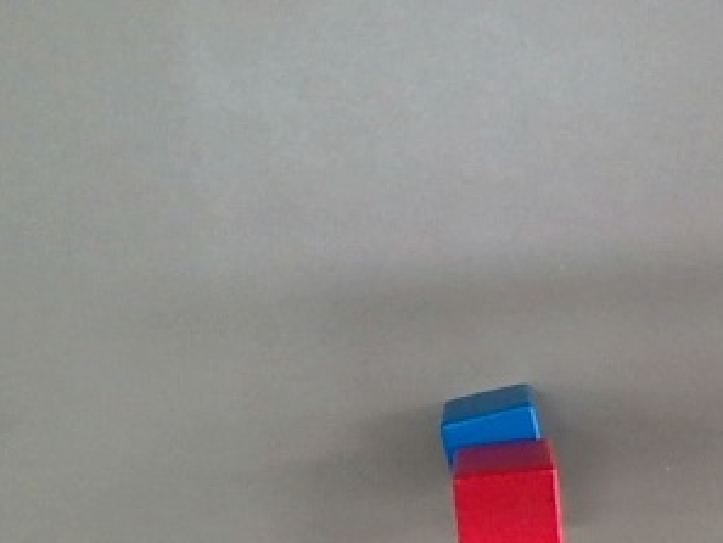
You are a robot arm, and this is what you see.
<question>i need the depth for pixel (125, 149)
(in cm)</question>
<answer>53.7 centimetres from the camera.</answer>
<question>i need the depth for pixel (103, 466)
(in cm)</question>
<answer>55.9 centimetres from the camera.</answer>
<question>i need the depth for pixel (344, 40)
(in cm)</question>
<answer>51.5 centimetres from the camera.</answer>
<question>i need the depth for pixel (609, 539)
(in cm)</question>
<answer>52.7 centimetres from the camera.</answer>
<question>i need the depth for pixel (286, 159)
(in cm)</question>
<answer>52.6 centimetres from the camera.</answer>
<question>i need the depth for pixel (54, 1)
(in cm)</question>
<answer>53.3 centimetres from the camera.</answer>
